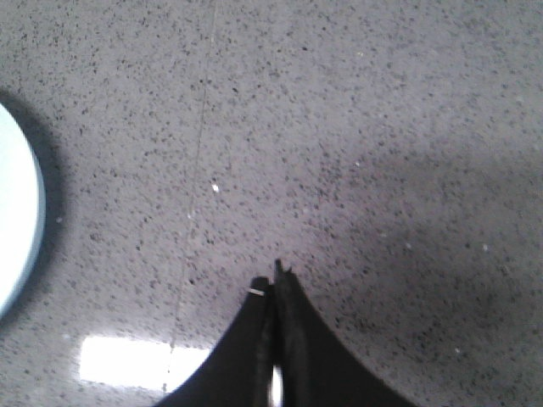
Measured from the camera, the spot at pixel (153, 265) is 240 mm away.
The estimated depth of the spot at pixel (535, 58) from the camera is 246 mm.
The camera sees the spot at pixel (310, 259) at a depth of 233 mm.
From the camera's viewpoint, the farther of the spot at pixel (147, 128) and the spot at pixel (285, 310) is the spot at pixel (147, 128).
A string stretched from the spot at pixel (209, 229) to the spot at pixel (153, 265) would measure 38 mm.
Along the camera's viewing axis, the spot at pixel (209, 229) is 242 mm out.
